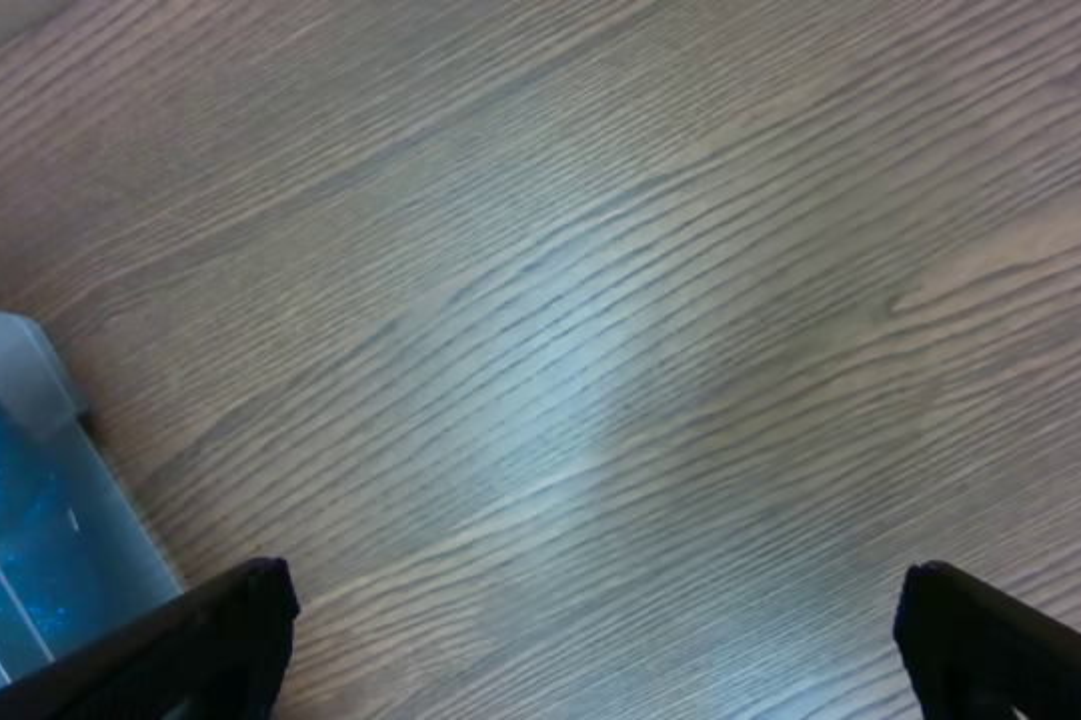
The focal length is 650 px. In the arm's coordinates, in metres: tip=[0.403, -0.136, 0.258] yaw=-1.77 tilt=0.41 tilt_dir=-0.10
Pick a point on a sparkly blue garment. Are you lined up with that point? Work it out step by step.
Sparkly blue garment: at (15, 499)
Going straight down, the gripper lands at: (616, 410)
Error right in the picture ≈ -0.297 m
Error up in the picture ≈ -0.043 m
Picture right, in the arm's axes = (cos(yaw), sin(yaw)) = (cos(-1.77), sin(-1.77)) = (-0.198, -0.980)
Picture up, in the arm's axes = (-sin(yaw), cos(yaw)) = (0.980, -0.198)
Move = error right × picture right + error up × picture up = -0.297 × (-0.198, -0.980) + (-0.043) × (0.980, -0.198) = (0.017, 0.300) m
Goal = tip + move = (0.403, -0.136) + (0.017, 0.300) = (0.420, 0.164) m
Length of the move = √(0.017² + 0.300²) = 0.300 m
Lined up (within 0.02 m)? 0.300 ≥ 0.02, so no
